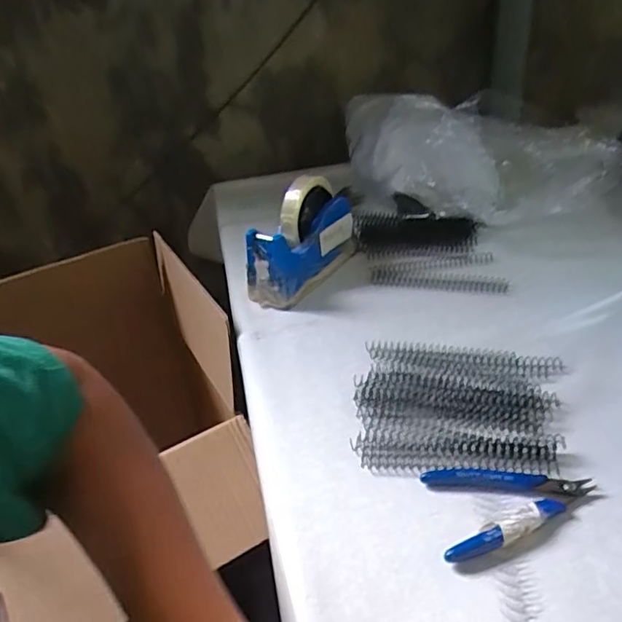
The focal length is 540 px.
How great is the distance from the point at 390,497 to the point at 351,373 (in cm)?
13.6

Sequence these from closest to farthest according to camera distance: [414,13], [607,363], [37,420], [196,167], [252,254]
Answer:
[37,420], [607,363], [252,254], [414,13], [196,167]

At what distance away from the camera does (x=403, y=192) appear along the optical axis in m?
0.749

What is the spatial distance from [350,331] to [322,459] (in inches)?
6.56

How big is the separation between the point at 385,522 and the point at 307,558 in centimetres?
6.1

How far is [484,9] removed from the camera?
99.3 cm

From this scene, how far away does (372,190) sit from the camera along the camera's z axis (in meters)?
0.804

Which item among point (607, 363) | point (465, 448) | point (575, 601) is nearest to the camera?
point (575, 601)

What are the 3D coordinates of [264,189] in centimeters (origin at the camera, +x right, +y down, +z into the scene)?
(-8.5, -22.1, 97.5)

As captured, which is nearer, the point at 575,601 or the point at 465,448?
the point at 575,601

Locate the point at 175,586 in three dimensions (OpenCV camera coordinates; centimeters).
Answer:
(-7.5, 15.2, 29.7)

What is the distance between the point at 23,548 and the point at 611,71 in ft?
4.306

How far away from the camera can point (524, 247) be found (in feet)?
2.221

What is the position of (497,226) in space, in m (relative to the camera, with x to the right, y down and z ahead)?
(0.245, -0.112, 0.707)

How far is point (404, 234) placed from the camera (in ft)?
2.362

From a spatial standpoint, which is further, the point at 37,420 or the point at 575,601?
the point at 575,601

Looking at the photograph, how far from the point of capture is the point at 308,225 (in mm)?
660

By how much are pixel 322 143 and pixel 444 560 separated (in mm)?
886

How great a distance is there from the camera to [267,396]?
0.509m

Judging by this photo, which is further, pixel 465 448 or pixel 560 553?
pixel 465 448

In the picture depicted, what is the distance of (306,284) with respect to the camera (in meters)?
0.639

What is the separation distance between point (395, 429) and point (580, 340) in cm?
22.0

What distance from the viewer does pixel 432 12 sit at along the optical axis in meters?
0.958
